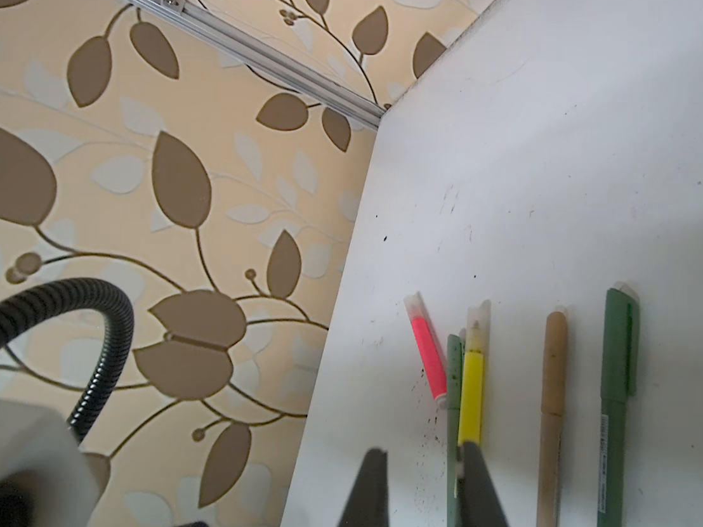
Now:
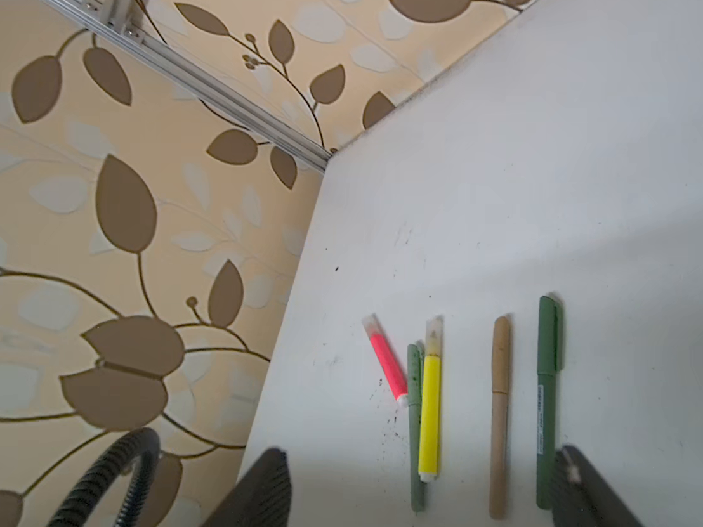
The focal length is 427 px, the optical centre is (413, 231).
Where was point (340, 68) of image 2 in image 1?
[381, 11]
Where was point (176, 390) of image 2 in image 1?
[240, 361]
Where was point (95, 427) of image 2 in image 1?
[168, 397]
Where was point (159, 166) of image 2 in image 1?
[209, 139]
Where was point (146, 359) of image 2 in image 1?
[210, 332]
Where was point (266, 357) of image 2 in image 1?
[325, 327]
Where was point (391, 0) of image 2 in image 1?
out of view
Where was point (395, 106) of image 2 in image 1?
[446, 48]
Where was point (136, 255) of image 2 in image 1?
[194, 230]
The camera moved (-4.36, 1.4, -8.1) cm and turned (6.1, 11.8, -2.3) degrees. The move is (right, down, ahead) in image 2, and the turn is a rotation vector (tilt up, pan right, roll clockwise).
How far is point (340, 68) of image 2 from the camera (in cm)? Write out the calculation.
Match in image 1: (381, 11)
Lens distortion: small, but non-square pixels can throw off triangulation
Estimated depth ≈ 72.3 cm
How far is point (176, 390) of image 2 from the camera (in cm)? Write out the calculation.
Match in image 1: (240, 361)
Lens distortion: small, but non-square pixels can throw off triangulation
Estimated depth ≈ 65.7 cm
